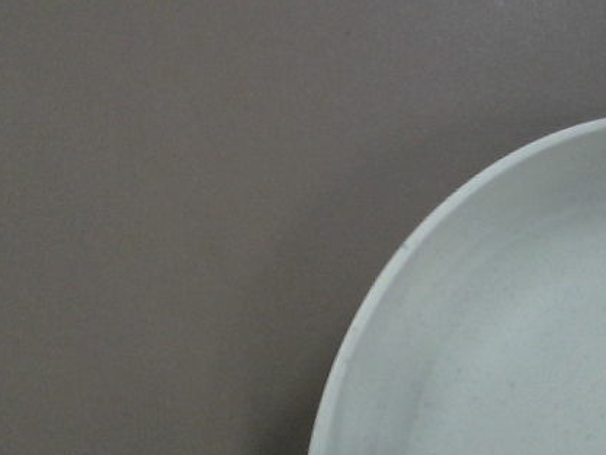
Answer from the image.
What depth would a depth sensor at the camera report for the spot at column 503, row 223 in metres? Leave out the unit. 0.165
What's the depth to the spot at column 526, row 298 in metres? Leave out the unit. 0.173
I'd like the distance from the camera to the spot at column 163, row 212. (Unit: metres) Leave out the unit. 0.177
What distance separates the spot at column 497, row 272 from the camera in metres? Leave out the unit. 0.169
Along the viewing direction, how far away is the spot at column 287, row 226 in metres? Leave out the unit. 0.180
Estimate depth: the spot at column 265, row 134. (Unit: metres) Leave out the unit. 0.185
